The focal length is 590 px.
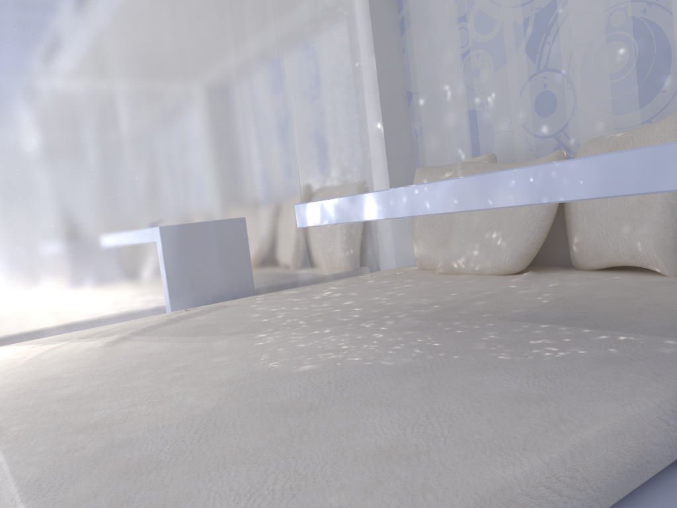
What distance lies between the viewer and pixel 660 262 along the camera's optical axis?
175cm

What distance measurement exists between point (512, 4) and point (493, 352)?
6.53 ft

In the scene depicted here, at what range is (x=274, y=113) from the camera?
9.28 feet

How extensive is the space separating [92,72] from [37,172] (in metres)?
0.46

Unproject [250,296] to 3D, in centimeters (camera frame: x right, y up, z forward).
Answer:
(-41, -19, 272)

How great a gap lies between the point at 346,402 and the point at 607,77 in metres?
1.94

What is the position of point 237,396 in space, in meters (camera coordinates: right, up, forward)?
(-0.18, -0.25, 1.03)

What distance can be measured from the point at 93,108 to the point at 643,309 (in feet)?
6.79

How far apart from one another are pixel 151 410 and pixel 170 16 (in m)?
2.02

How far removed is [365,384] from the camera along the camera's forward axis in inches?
40.0

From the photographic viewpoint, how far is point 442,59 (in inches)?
117

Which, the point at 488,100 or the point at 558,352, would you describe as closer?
the point at 558,352

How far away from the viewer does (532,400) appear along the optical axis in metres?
0.86

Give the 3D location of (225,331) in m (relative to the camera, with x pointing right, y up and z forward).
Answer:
(-0.34, -0.23, 1.77)

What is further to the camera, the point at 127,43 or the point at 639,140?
the point at 127,43

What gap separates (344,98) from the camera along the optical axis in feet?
10.1

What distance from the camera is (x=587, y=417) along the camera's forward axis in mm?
777

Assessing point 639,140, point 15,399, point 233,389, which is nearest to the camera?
point 233,389

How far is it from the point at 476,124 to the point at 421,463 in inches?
94.3

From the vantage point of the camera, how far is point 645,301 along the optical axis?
1.44 m

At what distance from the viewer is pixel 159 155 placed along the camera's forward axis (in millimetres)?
2479

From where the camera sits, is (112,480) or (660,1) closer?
(112,480)

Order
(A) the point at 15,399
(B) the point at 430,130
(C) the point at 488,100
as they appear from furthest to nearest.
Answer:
(B) the point at 430,130
(C) the point at 488,100
(A) the point at 15,399
